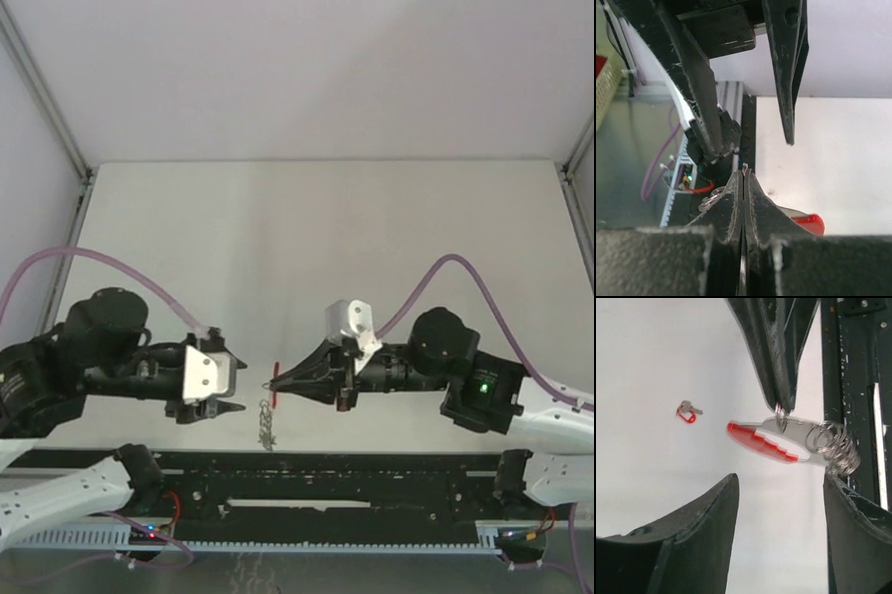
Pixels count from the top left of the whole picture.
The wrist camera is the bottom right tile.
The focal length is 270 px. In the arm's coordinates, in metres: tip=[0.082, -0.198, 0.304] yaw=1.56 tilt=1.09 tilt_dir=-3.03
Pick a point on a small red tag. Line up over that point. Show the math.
Small red tag: at (685, 413)
Where the gripper would land: (824, 491)
Offset right in the picture ≈ -0.269 m
Offset up in the picture ≈ 0.157 m
Picture right, in the arm's axes = (cos(yaw), sin(yaw)) = (cos(1.56), sin(1.56)) = (0.011, 1.000)
Picture up, in the arm's axes = (-sin(yaw), cos(yaw)) = (-1.000, 0.011)
Move = offset right · picture right + offset up · picture up = -0.269 · (0.011, 1.000) + 0.157 · (-1.000, 0.011) = (-0.160, -0.267) m
New position = tip + move = (0.082, -0.198) + (-0.160, -0.267) = (-0.078, -0.465) m
Distance to move = √((-0.160)² + (-0.267)²) = 0.311 m
Lined up already (within 0.02 m)? 0.311 ≥ 0.02, so no
